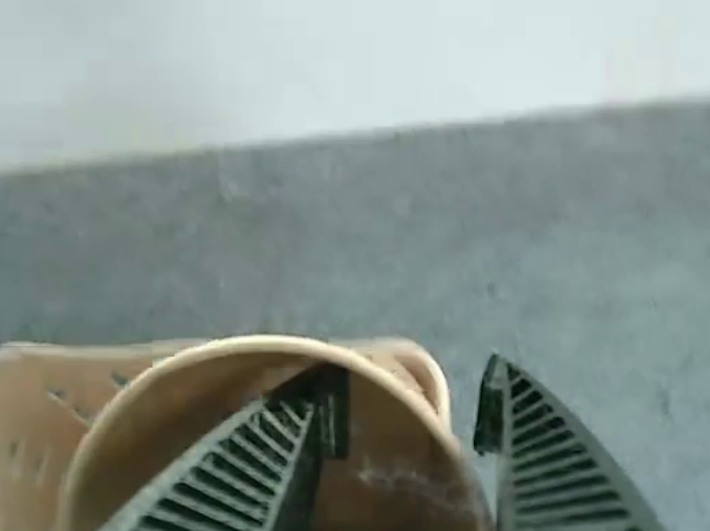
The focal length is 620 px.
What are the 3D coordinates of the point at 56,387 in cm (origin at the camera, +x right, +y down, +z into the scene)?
(-9.8, 4.0, 21.1)

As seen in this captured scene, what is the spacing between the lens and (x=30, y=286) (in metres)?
0.413

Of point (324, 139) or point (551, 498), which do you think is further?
point (324, 139)

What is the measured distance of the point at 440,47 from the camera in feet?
1.335

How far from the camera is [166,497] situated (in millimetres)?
89

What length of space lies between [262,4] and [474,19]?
0.132 meters

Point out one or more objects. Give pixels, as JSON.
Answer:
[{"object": "paper cup", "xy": [386, 479]}]

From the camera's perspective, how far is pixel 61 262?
421 mm

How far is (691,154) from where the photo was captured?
1.407ft

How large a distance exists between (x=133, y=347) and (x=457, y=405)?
19.5cm

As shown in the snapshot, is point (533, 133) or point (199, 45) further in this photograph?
point (533, 133)

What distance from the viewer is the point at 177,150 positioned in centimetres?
46.8

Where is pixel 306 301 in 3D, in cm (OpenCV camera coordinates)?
(-3.0, 2.2, 38.7)

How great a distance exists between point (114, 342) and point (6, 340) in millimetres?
68

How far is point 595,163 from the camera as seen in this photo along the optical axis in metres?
0.431

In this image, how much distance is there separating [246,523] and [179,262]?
13.45 inches

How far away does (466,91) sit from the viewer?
0.438 meters

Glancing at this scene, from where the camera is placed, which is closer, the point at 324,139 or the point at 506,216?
the point at 506,216
